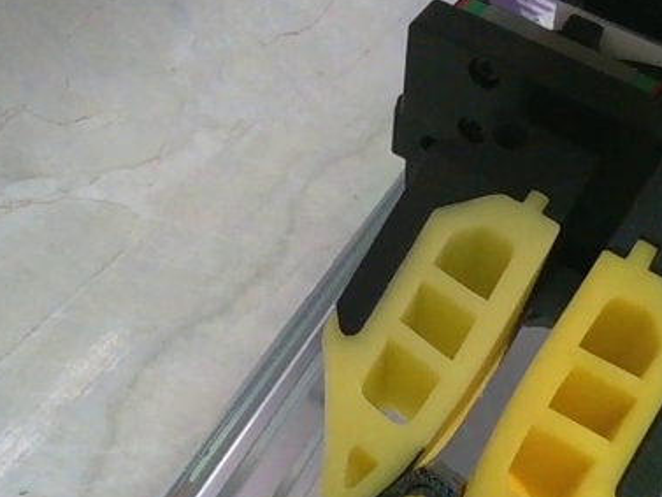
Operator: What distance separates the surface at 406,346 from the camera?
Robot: Approx. 11.1 cm
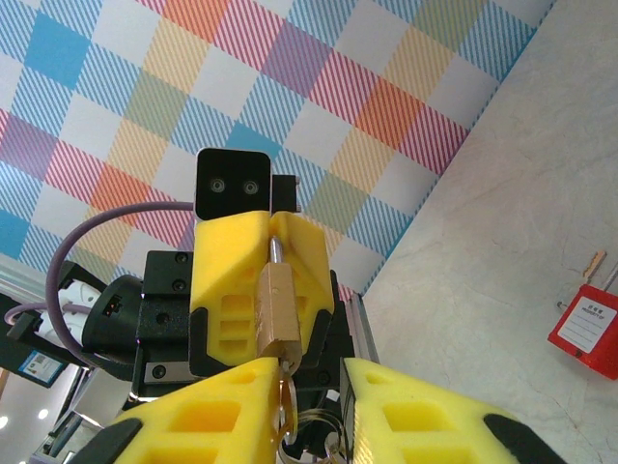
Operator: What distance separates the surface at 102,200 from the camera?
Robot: Approx. 68.4 cm
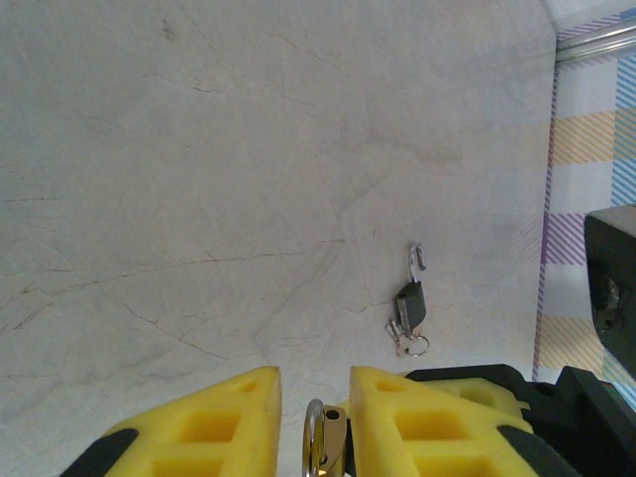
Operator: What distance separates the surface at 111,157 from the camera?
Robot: Approx. 15.4 cm
